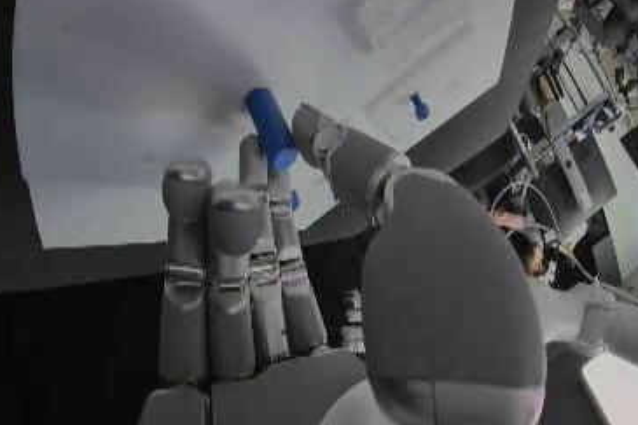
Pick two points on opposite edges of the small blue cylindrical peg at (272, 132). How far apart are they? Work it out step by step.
Real span ≈ 4.1 cm
Opposite edges: (257, 89), (286, 169)
Apparent span = sqrt((286 - 257)^2 + (169 - 89)^2) = 85 px
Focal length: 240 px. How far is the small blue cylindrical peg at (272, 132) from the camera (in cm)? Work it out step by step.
Distance from the camera = focal length * real span / apparent span = 240 * 4.1 / 85 = 11.6 cm
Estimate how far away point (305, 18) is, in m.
0.104
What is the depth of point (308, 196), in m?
0.317
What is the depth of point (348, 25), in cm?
11.9
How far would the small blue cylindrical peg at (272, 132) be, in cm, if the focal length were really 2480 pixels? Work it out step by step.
Distance from the camera = focal length * real span / apparent span = 2480 * 4.1 / 85 = 119.6 cm
